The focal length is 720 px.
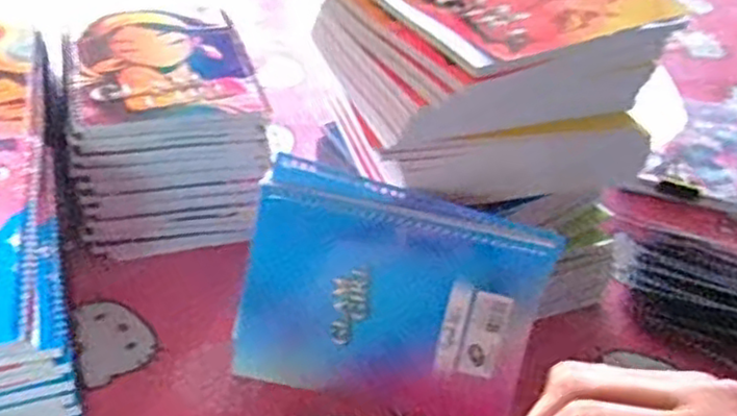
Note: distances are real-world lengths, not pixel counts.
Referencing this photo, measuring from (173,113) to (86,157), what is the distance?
7.6cm

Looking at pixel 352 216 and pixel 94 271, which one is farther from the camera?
pixel 94 271

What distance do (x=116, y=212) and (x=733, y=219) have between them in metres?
0.602

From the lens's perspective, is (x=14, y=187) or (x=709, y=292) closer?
(x=14, y=187)

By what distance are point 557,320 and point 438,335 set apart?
162 mm

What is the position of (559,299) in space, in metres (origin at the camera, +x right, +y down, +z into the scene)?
(0.161, 0.078, 0.624)

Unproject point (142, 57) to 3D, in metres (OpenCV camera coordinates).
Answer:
(-0.199, -0.131, 0.625)

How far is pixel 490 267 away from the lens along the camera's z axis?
48.5 cm

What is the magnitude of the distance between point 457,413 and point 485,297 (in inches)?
3.57

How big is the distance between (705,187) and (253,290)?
0.515 meters

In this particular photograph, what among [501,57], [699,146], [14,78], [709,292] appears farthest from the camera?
[699,146]

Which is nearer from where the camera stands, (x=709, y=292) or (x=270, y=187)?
(x=270, y=187)

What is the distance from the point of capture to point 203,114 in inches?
22.25

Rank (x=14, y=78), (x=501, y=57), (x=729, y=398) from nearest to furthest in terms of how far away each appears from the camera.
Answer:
(x=729, y=398)
(x=501, y=57)
(x=14, y=78)

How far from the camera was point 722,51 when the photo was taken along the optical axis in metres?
1.104

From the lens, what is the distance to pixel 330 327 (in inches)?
20.15

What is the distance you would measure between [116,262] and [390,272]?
0.248 metres

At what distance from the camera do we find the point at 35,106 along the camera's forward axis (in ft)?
1.806

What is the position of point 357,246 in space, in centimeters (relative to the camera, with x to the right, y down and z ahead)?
(-0.8, 2.6, 49.5)

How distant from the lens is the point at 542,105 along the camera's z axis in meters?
0.536

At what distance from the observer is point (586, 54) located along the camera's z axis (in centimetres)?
51.6

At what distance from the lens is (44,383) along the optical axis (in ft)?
1.327

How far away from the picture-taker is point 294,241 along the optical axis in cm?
50.0
